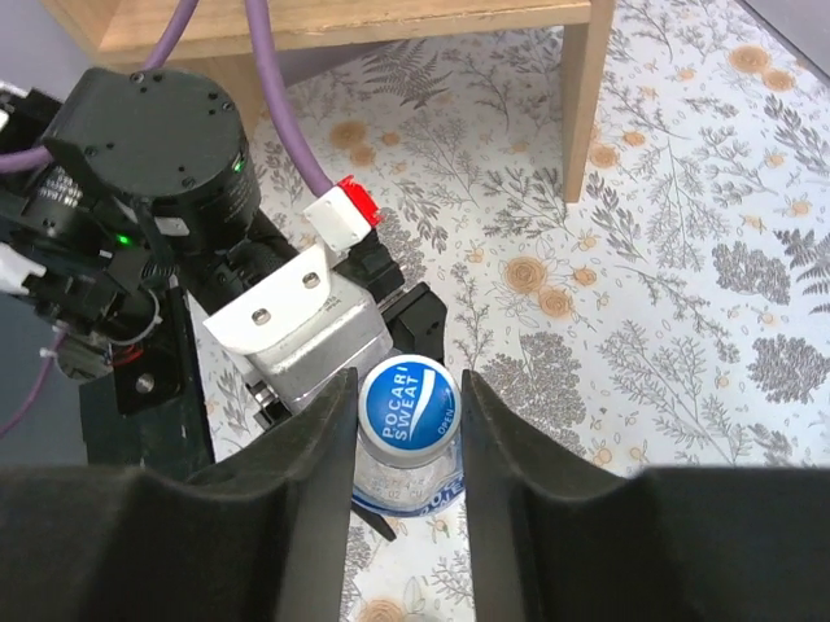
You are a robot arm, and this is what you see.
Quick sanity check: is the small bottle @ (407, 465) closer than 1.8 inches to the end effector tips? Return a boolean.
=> true
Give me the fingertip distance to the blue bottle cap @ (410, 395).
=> approx. 1.3 centimeters
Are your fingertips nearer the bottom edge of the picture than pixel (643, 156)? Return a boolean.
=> true
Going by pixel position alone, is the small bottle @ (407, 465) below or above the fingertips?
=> below
